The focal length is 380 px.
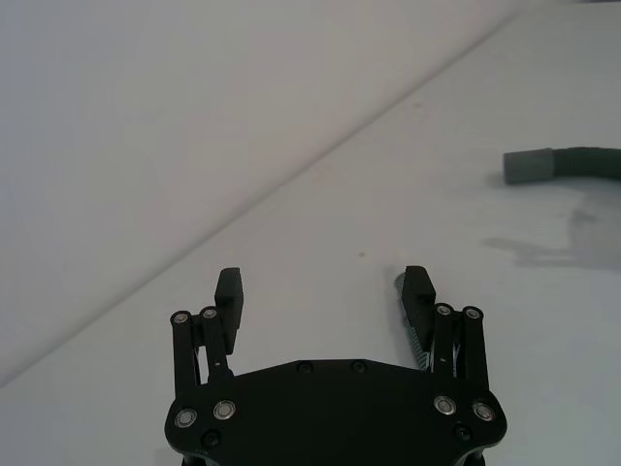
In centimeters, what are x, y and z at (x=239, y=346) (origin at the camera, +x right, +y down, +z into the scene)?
(-6.0, 9.6, 32.7)

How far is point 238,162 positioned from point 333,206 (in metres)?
0.119

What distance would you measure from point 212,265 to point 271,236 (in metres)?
0.073

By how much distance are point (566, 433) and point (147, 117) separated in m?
0.381

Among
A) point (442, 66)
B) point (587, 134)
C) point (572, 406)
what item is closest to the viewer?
point (572, 406)

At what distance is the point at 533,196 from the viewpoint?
0.345 m

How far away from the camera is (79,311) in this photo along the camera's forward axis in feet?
1.201

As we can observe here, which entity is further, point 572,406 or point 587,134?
point 587,134

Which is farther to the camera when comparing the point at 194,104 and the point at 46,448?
the point at 194,104

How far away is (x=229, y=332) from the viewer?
0.150m

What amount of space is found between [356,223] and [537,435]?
24.2cm

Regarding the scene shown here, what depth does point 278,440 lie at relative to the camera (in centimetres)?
9.3

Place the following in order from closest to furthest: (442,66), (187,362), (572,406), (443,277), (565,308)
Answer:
(187,362) → (572,406) → (565,308) → (443,277) → (442,66)

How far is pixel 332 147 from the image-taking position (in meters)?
0.535

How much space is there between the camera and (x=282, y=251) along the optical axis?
404mm

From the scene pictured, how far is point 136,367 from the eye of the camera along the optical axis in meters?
0.342

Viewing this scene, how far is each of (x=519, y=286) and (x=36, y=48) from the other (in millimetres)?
392

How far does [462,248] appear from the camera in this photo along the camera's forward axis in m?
0.329

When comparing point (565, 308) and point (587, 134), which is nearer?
point (565, 308)

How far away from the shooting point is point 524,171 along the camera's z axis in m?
0.346

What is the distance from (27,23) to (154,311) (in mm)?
265

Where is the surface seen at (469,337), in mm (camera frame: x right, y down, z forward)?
(58, 38, 138)

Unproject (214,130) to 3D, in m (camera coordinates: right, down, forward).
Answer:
(-0.099, -0.108, 0.397)
